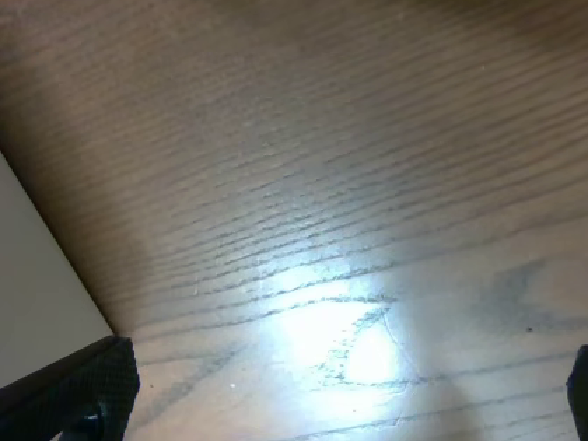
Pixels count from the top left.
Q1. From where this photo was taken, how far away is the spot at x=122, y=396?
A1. 3.8 inches

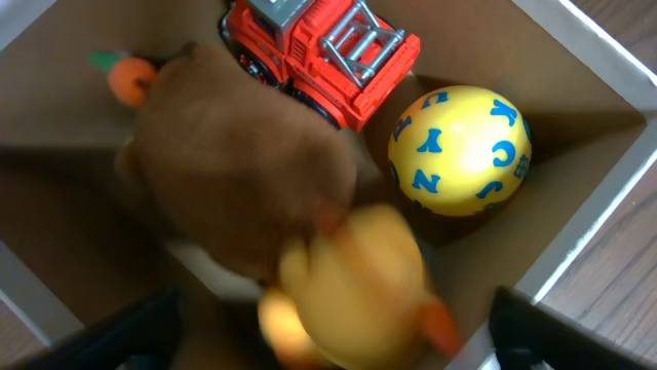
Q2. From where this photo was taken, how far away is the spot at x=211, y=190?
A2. 5.0 inches

